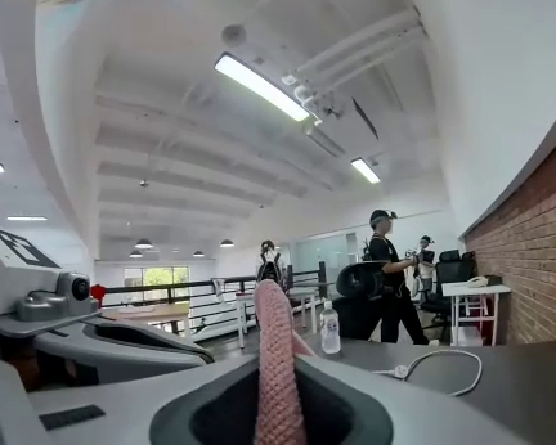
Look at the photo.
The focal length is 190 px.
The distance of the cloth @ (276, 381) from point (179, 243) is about 20 feet.
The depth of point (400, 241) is 15 feet.
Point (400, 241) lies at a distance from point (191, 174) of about 18 feet.
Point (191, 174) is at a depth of 14 feet.
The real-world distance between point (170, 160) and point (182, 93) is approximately 6 feet.
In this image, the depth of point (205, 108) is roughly 8 feet.
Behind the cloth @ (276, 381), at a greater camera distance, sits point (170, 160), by 12 feet.
